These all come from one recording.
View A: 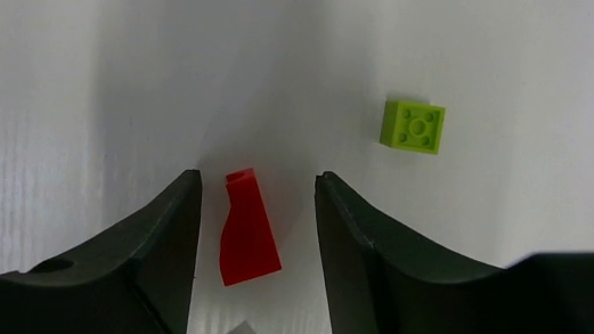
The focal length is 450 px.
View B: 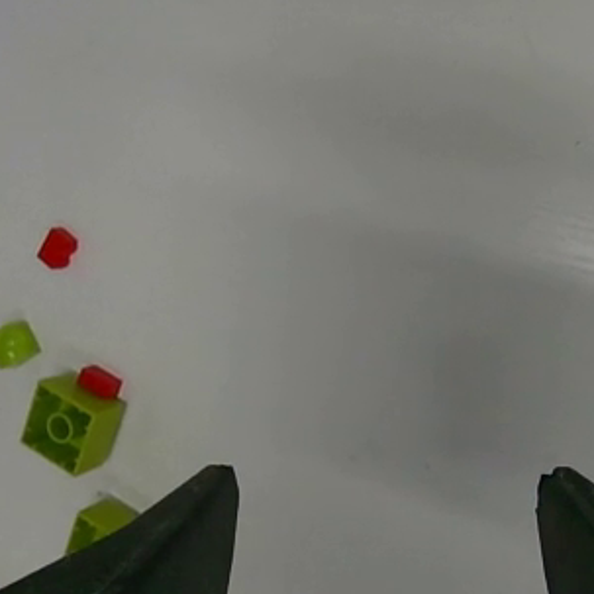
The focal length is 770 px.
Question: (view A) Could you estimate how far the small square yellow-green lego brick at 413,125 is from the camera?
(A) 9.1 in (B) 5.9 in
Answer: B

